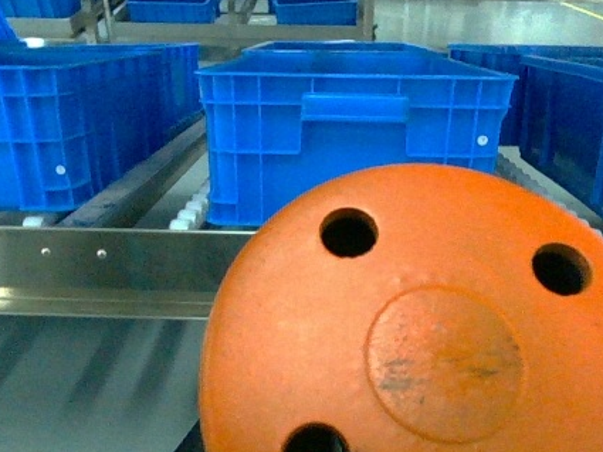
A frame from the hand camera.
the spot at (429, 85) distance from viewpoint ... 55.5 centimetres
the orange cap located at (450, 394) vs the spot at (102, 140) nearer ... The orange cap located at (450, 394)
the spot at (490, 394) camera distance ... 7.1 centimetres
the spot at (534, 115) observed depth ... 91.3 centimetres
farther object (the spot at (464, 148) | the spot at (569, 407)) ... The spot at (464, 148)
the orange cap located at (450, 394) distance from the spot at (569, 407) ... 1.5 centimetres
